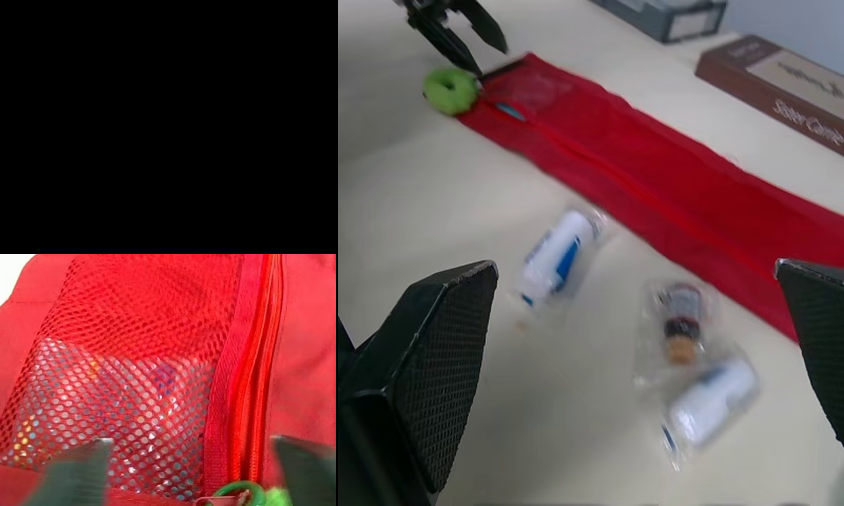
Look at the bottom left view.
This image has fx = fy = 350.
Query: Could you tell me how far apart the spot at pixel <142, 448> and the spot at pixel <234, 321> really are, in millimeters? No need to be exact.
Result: 82 mm
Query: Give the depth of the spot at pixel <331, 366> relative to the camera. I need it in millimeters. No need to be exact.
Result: 177 mm
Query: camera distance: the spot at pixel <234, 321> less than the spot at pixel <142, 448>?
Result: No
